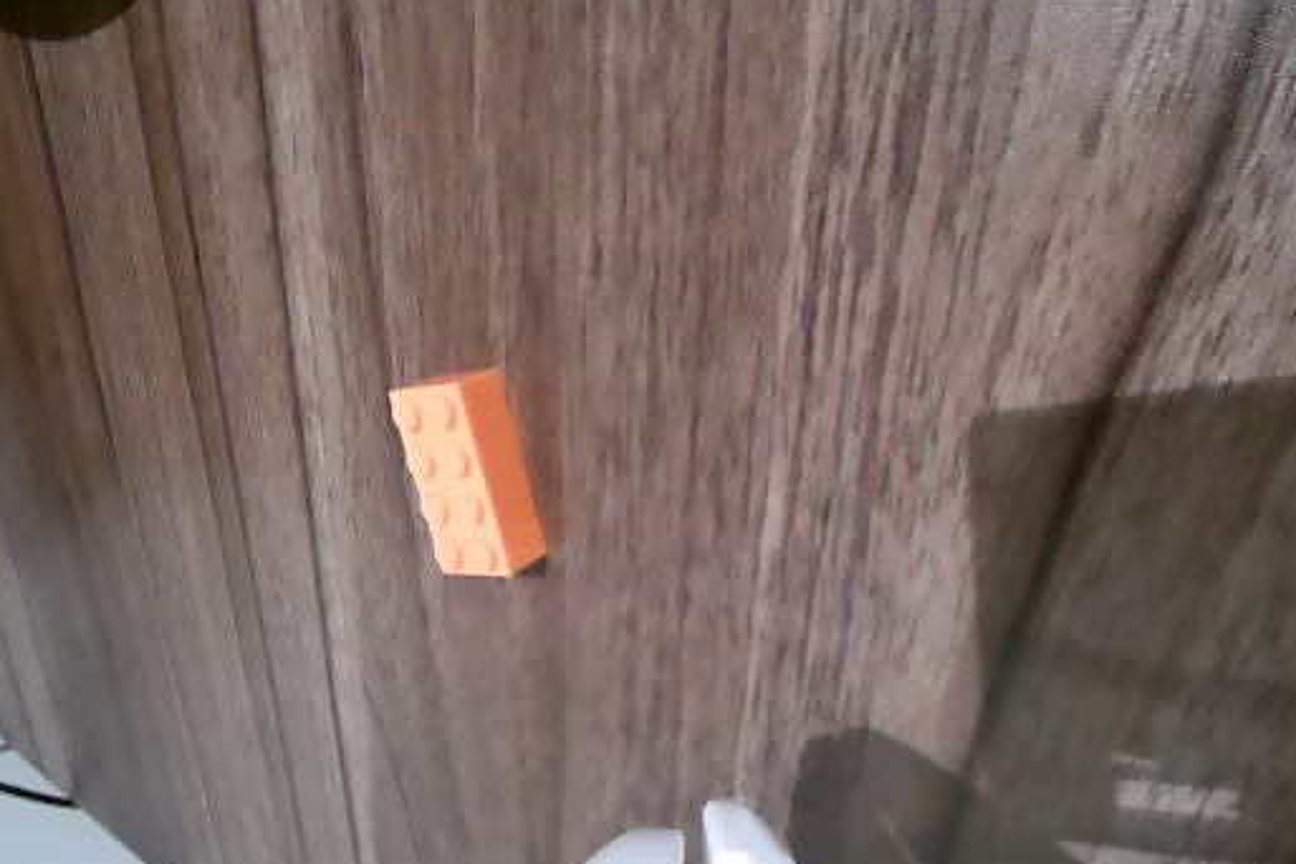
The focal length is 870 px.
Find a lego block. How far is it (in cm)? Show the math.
Location: (468, 468)
Endpoints: (442, 377), (495, 574)
Size in the image = √((495 − 442)² + (574 − 377)²) = 204 px
Real size ≈ 3.4 cm
Depth = focal length × real size / size in the image = 870 × 3.4 / 204 = 14.5 cm
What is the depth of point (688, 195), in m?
0.119
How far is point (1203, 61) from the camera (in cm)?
8.3
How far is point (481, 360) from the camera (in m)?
0.151
